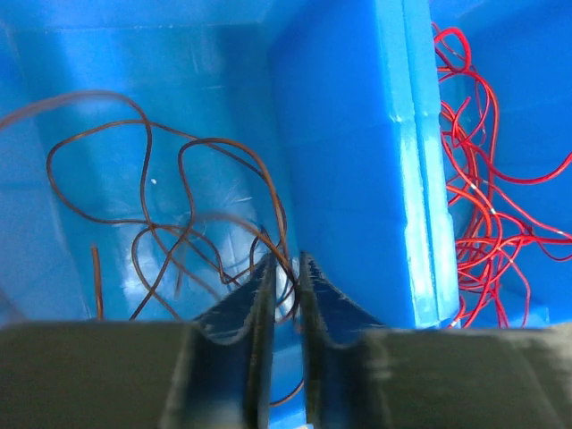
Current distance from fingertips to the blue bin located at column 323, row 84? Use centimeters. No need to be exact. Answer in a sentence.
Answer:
The distance from the fingertips to the blue bin located at column 323, row 84 is 8 cm.
